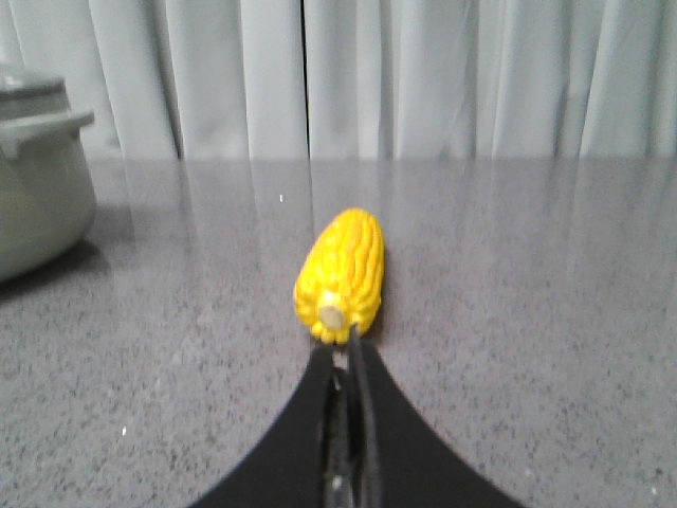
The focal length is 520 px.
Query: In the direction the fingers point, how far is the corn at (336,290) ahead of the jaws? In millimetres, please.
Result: Around 161 mm
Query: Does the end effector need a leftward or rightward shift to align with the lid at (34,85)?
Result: Left
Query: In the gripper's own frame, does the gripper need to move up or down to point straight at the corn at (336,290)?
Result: Down
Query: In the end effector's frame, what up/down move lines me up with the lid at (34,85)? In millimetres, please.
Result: 44 mm up
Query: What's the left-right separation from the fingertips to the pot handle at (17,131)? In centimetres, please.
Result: 21.3 cm to the left
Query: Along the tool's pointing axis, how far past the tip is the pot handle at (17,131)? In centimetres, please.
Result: Around 24.8 cm
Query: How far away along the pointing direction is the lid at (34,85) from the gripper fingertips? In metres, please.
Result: Around 0.292 m
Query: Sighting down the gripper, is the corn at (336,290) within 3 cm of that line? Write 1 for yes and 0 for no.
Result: 0
